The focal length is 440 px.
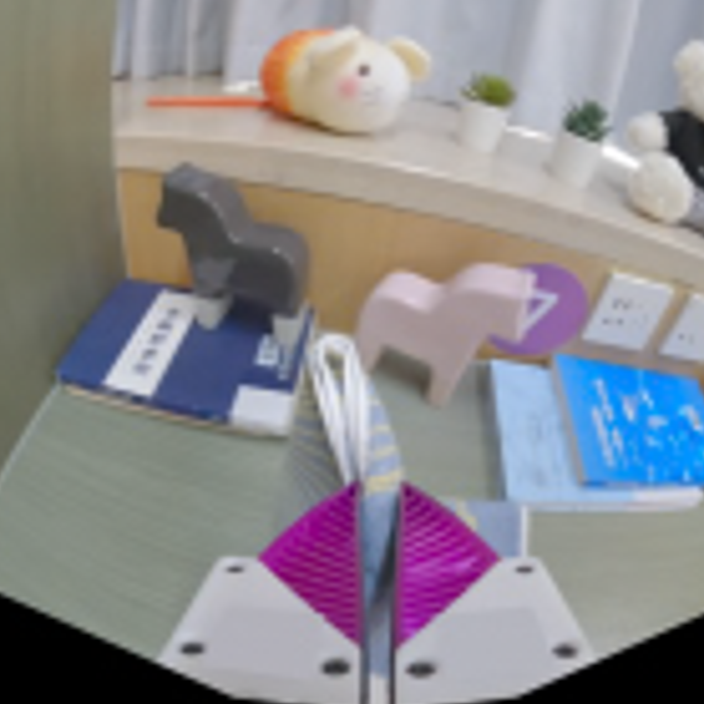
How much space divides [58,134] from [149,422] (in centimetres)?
26.8

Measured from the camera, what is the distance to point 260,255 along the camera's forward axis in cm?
35.3

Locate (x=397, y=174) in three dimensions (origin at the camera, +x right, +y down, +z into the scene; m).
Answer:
(0.039, -0.156, 0.369)

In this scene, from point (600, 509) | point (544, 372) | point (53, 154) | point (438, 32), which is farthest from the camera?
point (438, 32)

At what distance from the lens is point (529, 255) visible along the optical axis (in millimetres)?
396

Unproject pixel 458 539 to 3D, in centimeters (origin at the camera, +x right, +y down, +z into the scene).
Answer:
(2.8, 5.2, 11.1)

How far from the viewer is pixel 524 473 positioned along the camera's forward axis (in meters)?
0.36

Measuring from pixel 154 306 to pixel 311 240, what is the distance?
18.0 centimetres

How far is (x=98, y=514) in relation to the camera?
0.29 m

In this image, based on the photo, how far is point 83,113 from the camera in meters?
0.30

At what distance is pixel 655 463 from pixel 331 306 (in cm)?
38.2

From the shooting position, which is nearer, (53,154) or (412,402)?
(53,154)

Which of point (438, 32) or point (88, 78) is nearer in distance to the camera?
point (88, 78)

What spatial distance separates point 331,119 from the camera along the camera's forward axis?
15.46 inches

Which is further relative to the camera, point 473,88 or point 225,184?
point 473,88

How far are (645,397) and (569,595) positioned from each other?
0.26 m

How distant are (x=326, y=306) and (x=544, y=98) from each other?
550 mm

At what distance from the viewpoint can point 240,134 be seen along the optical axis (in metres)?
0.39

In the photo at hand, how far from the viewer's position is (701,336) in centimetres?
41.4

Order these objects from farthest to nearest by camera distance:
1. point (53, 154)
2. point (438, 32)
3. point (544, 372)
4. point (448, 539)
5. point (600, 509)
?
point (438, 32) > point (544, 372) > point (600, 509) > point (53, 154) > point (448, 539)

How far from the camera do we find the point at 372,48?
1.140 ft

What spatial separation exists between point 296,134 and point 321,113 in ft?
0.11

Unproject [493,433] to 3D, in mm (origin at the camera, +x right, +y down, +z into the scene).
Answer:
(137, 81, 414)
